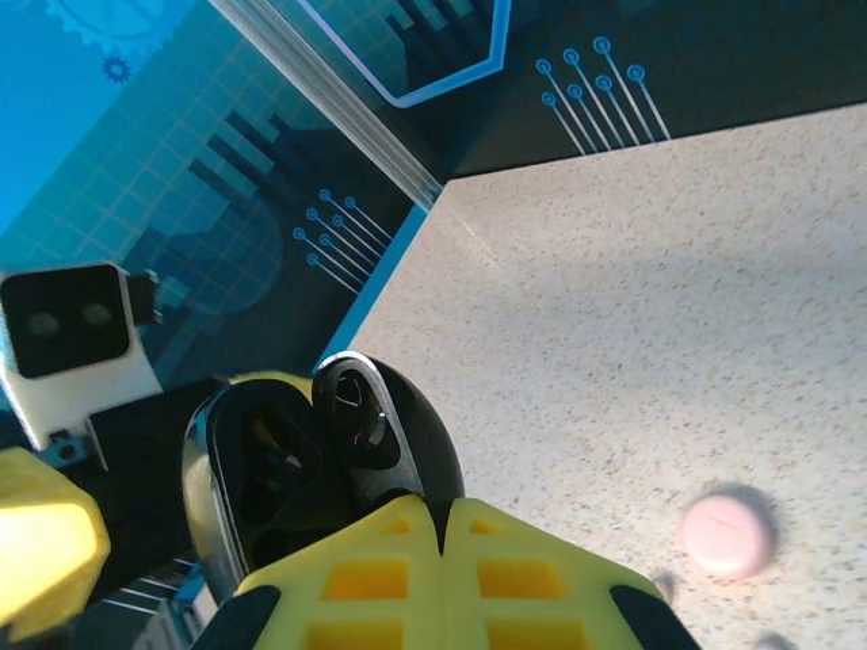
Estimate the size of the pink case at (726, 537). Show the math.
Physical size: about 4.5 cm
Endpoints: (698, 565), (753, 511)
Size in the image = sqrt((753 - 698)^2 + (565 - 511)^2) = 77 px
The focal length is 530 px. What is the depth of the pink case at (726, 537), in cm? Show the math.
Distance from the camera = focal length * physical size / size in the image = 530 * 4.5 / 77 = 31.0 cm
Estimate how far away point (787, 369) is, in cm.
35.6
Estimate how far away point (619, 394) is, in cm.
43.1
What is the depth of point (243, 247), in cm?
74.9
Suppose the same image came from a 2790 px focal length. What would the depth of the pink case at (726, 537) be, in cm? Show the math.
Distance from the camera = focal length * physical size / size in the image = 2790 * 4.5 / 77 = 163.1 cm
